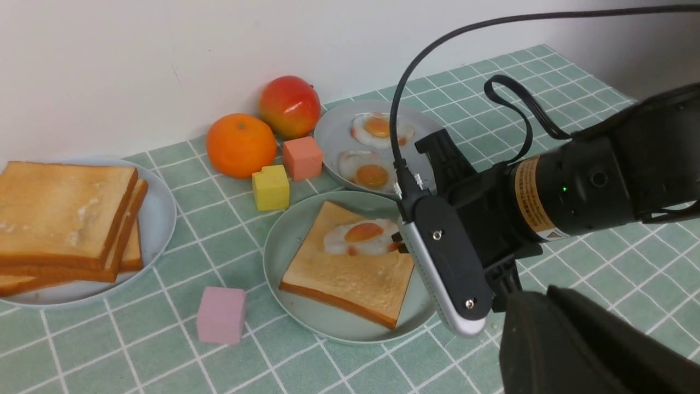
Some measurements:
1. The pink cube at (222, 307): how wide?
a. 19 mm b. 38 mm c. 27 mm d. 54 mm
b
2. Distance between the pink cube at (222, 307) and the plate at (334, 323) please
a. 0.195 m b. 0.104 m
b
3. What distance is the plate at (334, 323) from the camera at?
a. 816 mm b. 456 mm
b
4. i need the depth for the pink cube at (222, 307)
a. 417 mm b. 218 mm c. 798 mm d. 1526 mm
a
